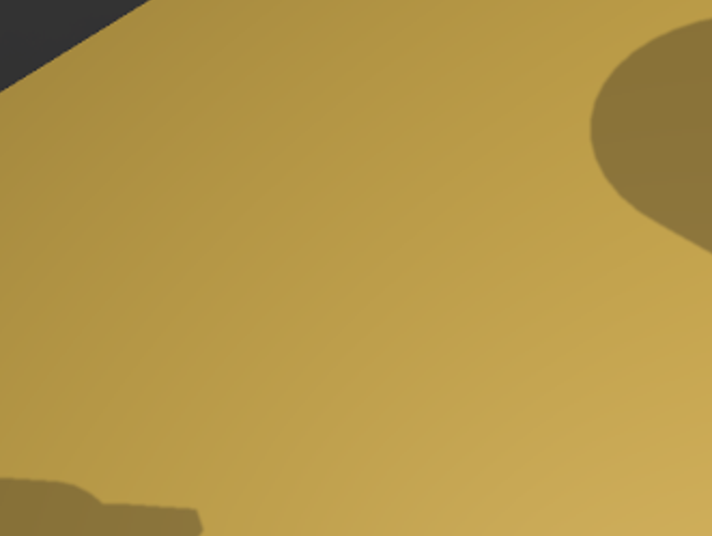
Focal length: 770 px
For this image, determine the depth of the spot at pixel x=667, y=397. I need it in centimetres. Approximately 18.1 centimeters.
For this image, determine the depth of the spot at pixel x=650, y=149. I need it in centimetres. Approximately 21.8 centimeters.
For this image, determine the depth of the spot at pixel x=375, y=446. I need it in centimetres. Approximately 18.4 centimeters.
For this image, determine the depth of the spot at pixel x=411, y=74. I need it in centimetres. Approximately 24.7 centimeters.
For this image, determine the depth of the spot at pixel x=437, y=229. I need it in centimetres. Approximately 21.5 centimeters.
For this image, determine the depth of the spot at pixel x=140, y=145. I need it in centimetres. Approximately 25.0 centimeters.
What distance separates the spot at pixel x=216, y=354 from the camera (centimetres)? Approximately 20.4 centimeters.
